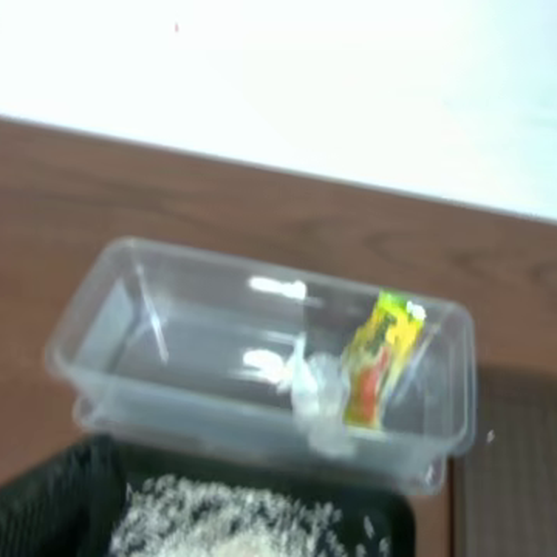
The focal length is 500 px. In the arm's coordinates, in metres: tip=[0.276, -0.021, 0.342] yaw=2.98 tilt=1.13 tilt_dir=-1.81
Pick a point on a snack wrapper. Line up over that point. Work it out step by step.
Snack wrapper: at (384, 339)
Going straight down, the gripper lands: below the image
Offset right in the image ≈ 0.078 m
Offset up in the image ≈ 0.199 m
Image right, in the arm's axes = (cos(yaw), sin(yaw)) = (cos(2.98), sin(2.98)) = (-0.987, 0.161)
Image up, in the arm's axes = (-sin(yaw), cos(yaw)) = (-0.161, -0.987)
Move = offset right × image right + offset up × image up = 0.078 × (-0.987, 0.161) + 0.199 × (-0.161, -0.987) = (-0.109, -0.184) m
Goal = tip + move = (0.276, -0.021) + (-0.109, -0.184) = (0.167, -0.205) m
Distance to move = √((-0.109)² + (-0.184)²) = 0.214 m
Lined up before the move (within 0.02 m)? 0.214 ≥ 0.02, so no
